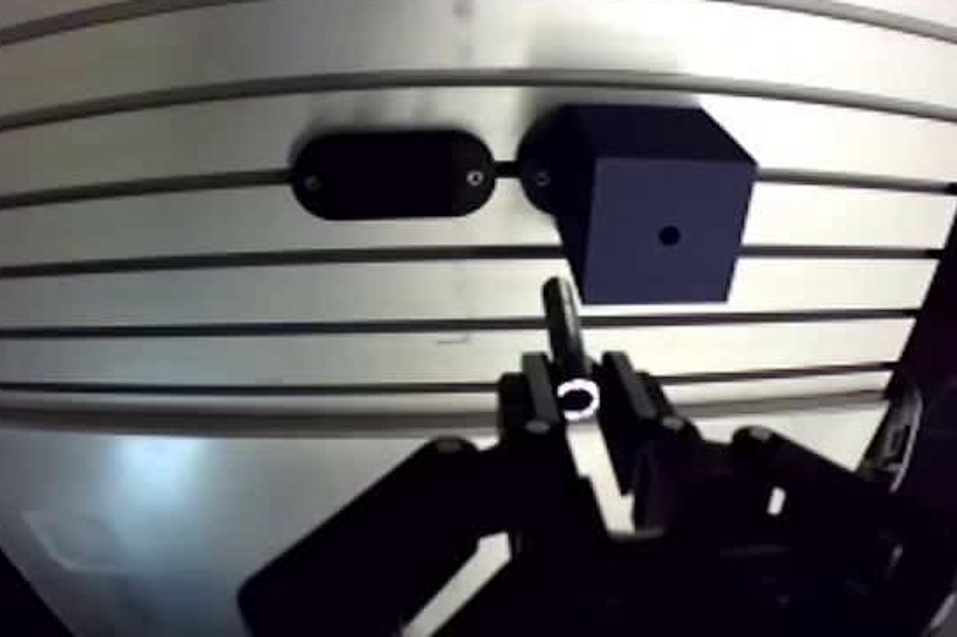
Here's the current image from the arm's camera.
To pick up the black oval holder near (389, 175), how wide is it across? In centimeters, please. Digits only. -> 4.4
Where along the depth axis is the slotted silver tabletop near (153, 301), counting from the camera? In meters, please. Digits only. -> 0.386
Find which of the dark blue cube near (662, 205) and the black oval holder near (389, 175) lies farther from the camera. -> black oval holder
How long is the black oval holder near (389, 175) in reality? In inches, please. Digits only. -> 4.2
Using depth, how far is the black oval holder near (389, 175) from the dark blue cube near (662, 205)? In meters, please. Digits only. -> 0.132
